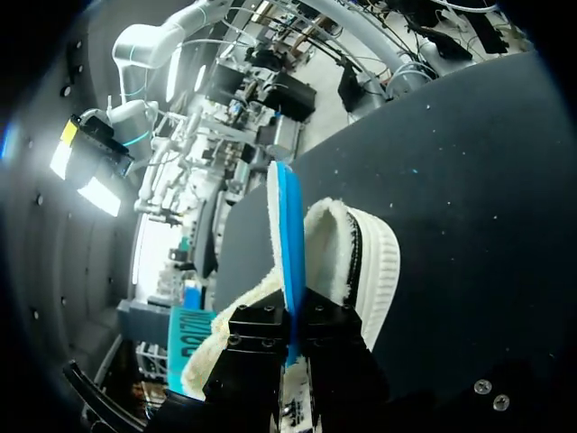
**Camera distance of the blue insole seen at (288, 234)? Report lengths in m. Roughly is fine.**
0.09 m

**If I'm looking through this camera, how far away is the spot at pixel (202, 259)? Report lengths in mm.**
1225 mm

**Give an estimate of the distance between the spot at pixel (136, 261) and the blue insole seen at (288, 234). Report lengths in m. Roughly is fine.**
5.43 m

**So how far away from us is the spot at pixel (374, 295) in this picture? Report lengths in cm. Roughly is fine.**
10 cm

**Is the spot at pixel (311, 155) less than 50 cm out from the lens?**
yes

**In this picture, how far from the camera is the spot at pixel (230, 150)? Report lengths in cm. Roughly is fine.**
368 cm

